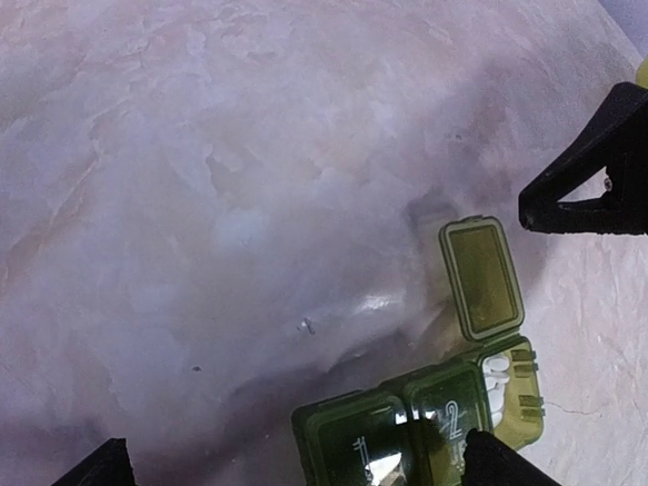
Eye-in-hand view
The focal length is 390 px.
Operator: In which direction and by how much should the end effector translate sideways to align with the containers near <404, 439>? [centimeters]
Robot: 2.9 to the right
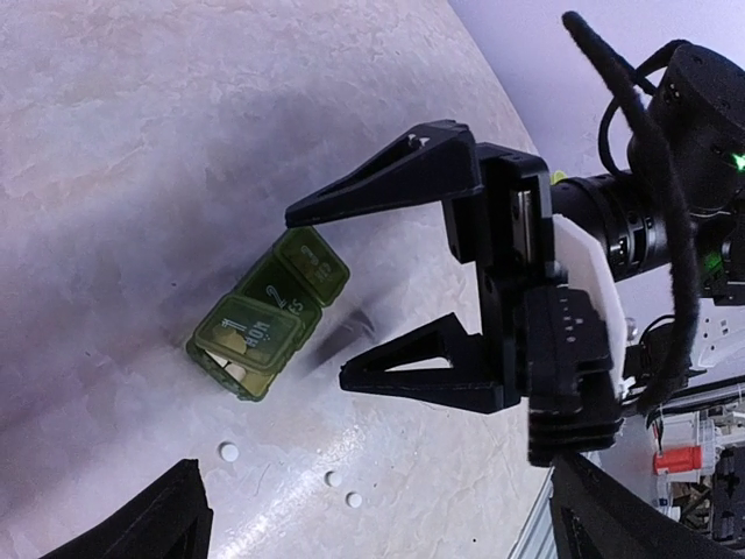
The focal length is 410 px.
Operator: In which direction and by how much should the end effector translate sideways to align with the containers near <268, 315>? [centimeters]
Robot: 4.2 to the left
